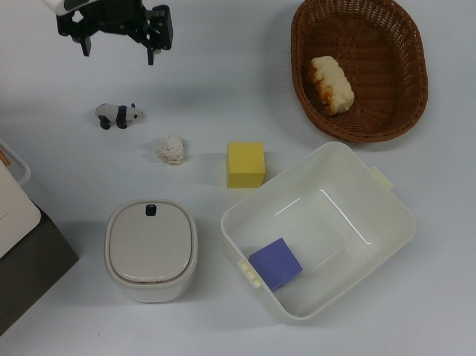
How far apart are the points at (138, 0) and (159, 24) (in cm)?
4.3
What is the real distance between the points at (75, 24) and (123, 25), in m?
0.086
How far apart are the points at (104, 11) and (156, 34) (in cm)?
11.0
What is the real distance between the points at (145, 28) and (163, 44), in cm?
3.1
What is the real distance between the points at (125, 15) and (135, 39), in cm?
6.3
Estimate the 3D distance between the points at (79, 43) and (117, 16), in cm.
12.8
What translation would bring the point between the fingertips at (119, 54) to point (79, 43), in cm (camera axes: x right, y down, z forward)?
-5.2, -0.9, -2.5
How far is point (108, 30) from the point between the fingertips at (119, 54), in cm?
6.7
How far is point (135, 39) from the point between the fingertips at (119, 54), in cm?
7.1
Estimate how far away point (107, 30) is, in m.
0.671
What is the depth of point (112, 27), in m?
0.664
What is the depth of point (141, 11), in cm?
63.6
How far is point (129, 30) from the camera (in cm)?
65.3
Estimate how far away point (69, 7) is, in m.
0.545
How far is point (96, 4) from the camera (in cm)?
58.9
